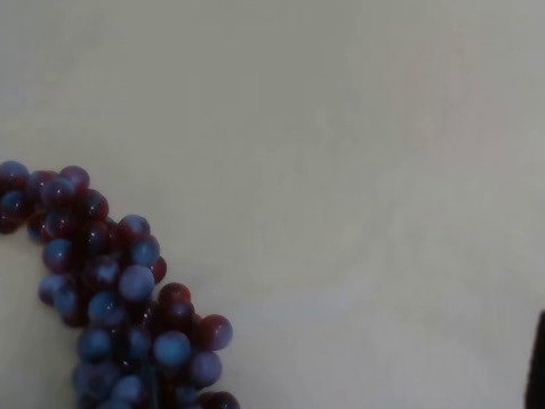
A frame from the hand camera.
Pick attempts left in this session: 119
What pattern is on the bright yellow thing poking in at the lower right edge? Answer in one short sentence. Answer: The thing at the lower right edge is black, not bright yellow, and no pattern can be seen on it.
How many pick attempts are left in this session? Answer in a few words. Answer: 119 pick attempts
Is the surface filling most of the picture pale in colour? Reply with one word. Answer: Yes
Quick one: how much further out is point (x=456, y=250) than the grapes @ (x=113, y=304)? In centimeters, please. No need to be exact. Answer: Around 8 centimetres.
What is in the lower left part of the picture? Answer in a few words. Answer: A bunch of grapes
